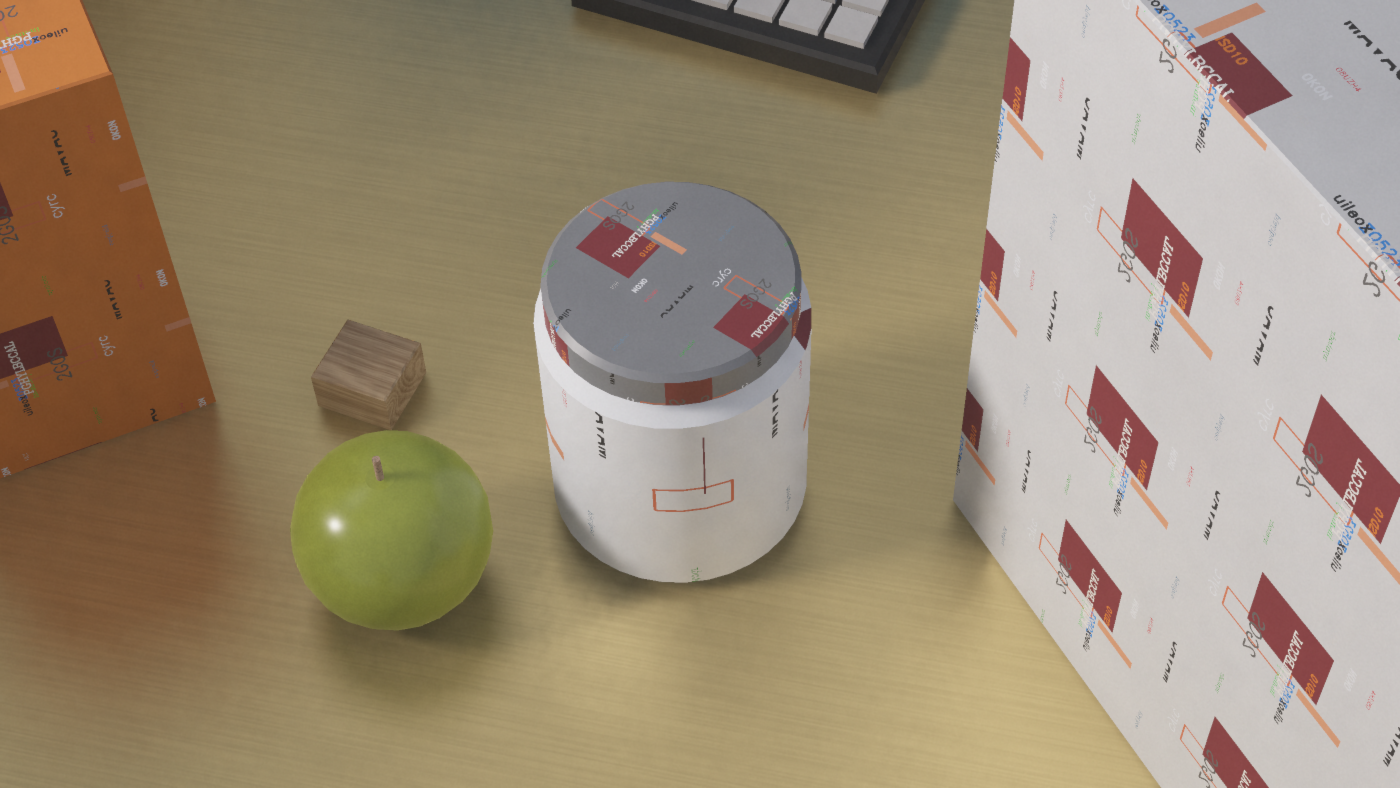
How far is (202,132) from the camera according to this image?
88.9 centimetres

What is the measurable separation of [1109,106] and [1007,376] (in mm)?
141

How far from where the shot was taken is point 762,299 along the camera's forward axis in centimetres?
69.0

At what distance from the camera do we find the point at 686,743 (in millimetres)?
727

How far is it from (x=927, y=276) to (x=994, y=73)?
0.107 m

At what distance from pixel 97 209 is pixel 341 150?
0.575 feet

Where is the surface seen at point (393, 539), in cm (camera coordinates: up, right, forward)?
(-4.5, -9.4, 71.0)

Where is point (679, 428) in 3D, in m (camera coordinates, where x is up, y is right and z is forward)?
(-0.010, -0.006, 0.687)

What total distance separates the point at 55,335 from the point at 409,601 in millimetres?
150

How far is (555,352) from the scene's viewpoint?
0.700 m

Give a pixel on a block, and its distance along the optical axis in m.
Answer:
(369, 374), 0.794 m

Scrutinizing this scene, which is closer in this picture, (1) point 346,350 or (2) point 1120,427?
(2) point 1120,427

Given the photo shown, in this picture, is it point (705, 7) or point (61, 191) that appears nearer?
point (61, 191)

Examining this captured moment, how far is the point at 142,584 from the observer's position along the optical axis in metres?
0.766

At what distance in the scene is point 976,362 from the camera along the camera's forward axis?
713mm

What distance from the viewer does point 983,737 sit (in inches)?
28.60

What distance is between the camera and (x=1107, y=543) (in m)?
0.678
